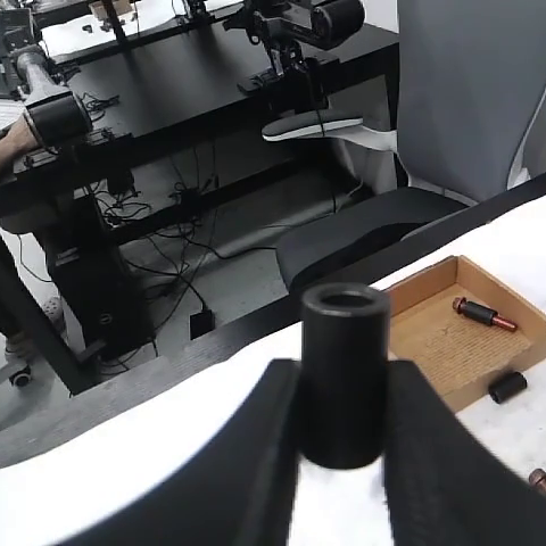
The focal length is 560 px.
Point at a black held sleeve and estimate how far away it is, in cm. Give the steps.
Pixel: (344, 329)
Endpoints: (339, 469), (345, 282)
Span in the image = √((345 - 339)² + (469 - 282)²) = 187 px
Actual span ≈ 3.8 cm
Distance from the camera = focal length × actual span / span in the image = 560 × 3.8 / 187 = 11.4 cm
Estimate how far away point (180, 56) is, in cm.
170.5
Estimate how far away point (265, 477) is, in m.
0.07
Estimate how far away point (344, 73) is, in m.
1.39
